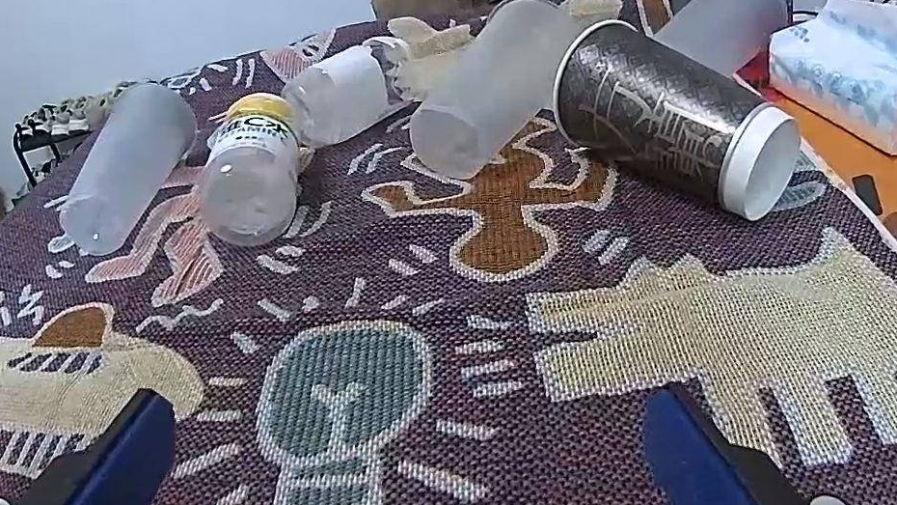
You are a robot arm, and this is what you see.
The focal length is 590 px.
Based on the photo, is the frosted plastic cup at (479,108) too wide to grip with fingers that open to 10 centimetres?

no

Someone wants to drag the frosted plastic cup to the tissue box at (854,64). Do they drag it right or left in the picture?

right

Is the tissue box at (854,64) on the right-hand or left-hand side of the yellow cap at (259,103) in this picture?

right

